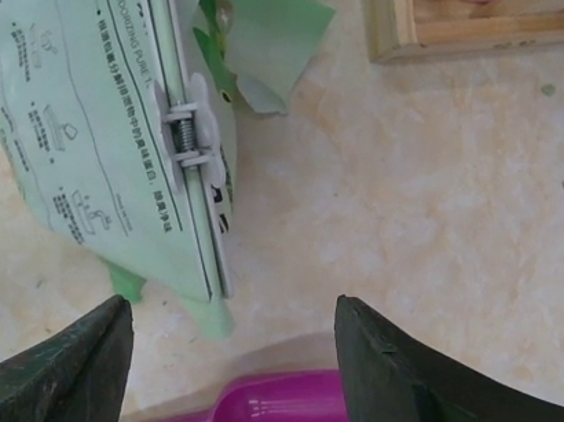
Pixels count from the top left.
**Question:** Does the magenta scoop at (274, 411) lie closer than 38 centimeters to the tips of the claw? Reply YES or NO.
**Answer:** YES

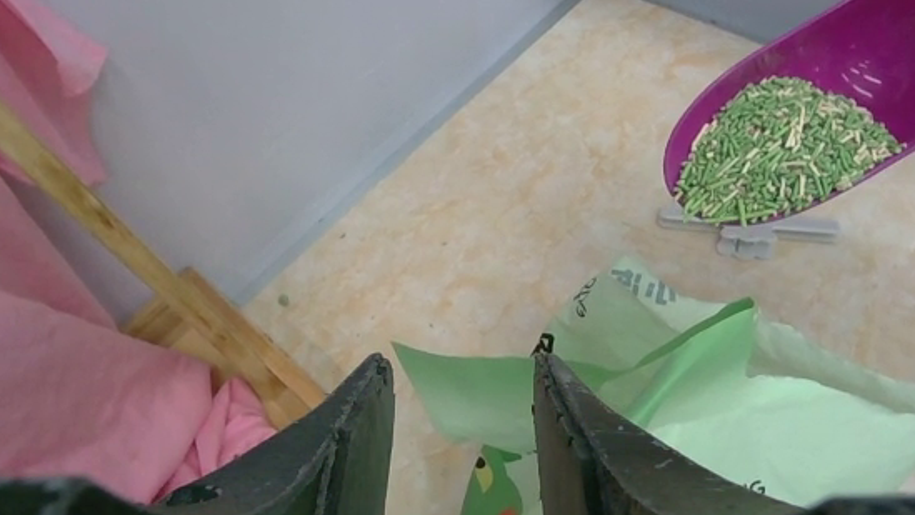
**Question:** Does the pale green bag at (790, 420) lie closer than 10 centimeters to the tips of the claw? Reply YES or NO.
**Answer:** NO

